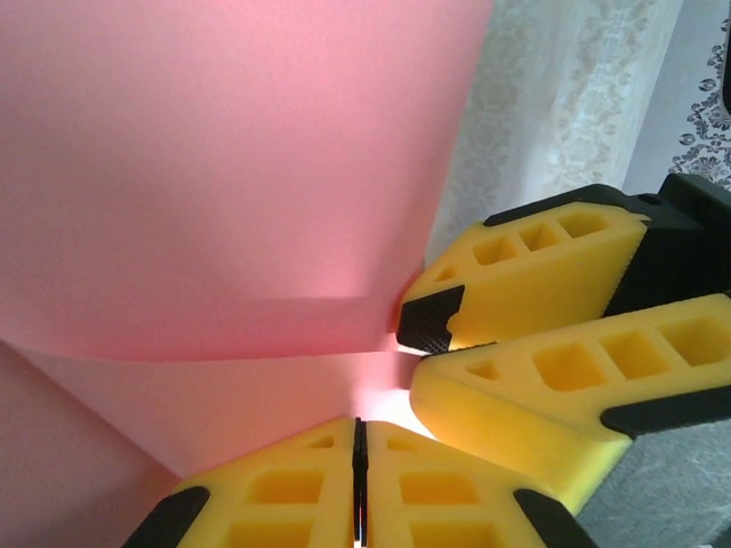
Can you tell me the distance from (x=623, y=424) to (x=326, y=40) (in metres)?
0.078

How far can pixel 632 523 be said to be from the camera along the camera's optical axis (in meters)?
0.084

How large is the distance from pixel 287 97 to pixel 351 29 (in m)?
0.019

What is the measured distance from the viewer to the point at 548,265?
10.9 cm

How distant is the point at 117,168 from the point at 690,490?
0.337 feet

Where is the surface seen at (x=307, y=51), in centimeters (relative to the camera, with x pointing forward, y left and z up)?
(7.0, 0.8, 3.5)

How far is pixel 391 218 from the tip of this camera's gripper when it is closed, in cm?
5.1

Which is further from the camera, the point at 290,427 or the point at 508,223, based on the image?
the point at 508,223

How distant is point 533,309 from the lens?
11.6cm

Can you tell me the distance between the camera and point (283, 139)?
0.072 metres

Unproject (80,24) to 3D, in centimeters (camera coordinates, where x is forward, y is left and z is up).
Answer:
(4.5, 2.8, 2.5)

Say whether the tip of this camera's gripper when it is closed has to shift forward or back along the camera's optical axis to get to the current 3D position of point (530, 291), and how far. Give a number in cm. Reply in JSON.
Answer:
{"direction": "forward", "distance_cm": 1.9}

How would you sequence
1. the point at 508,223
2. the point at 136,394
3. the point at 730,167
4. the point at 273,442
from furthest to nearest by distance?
the point at 730,167, the point at 508,223, the point at 273,442, the point at 136,394

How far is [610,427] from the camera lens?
2.82 inches

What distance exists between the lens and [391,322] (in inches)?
4.86

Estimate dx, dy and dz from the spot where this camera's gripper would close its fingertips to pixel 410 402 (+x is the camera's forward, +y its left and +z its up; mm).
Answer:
(4, -11, 7)

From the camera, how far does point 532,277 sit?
111mm

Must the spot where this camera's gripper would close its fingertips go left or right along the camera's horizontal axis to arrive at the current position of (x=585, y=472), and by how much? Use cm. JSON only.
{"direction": "right", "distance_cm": 3.7}

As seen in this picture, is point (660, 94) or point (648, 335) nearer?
point (648, 335)

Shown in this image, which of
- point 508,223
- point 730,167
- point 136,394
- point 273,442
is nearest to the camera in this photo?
point 136,394

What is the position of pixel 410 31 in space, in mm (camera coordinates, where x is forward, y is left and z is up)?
(90, -11, 50)

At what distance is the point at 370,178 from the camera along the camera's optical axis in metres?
0.095

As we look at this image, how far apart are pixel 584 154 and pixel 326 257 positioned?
24.0 cm

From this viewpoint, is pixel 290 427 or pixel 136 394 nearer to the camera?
pixel 136 394

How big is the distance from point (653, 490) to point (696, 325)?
3.1 centimetres

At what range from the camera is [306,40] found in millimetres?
69
